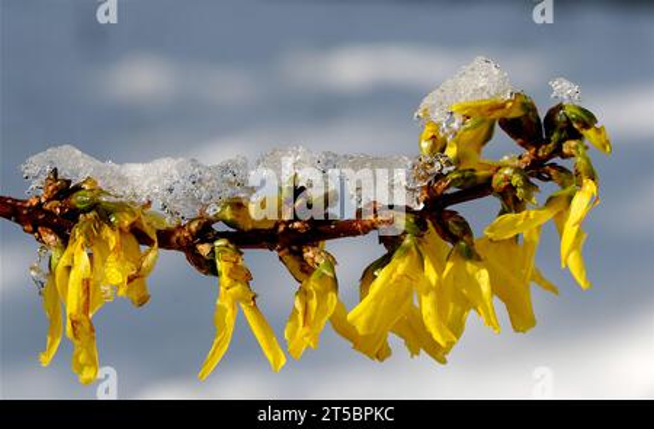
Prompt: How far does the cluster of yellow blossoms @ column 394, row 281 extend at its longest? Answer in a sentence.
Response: At its longest, the cluster of yellow blossoms @ column 394, row 281 measures roughly 10.2 cm.

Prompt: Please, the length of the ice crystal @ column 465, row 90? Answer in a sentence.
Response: End to end, the ice crystal @ column 465, row 90 spans about 1.8 cm.

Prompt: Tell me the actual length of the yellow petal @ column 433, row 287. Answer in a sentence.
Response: The maximum extent of the yellow petal @ column 433, row 287 is roughly 2.2 cm.

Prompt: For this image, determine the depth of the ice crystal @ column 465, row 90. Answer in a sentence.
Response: The depth at the ice crystal @ column 465, row 90 is 32.4 cm.

